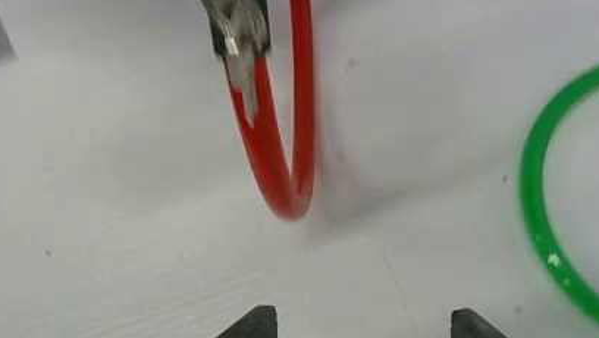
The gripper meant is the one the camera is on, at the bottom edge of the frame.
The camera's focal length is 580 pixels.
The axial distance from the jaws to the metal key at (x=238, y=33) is 47 mm.
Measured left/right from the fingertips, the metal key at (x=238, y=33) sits 30 mm left.
